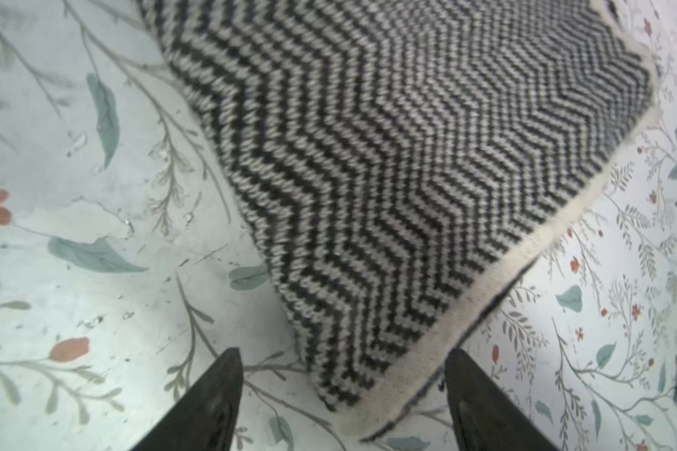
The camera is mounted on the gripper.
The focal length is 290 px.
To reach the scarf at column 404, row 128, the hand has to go right.
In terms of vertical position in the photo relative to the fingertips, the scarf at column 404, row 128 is further up.
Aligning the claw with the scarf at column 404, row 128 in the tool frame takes 3.1 centimeters to the right and 5.2 centimeters up.
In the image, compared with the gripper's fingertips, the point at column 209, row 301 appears higher.
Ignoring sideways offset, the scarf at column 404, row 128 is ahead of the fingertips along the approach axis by 9.6 centimeters.
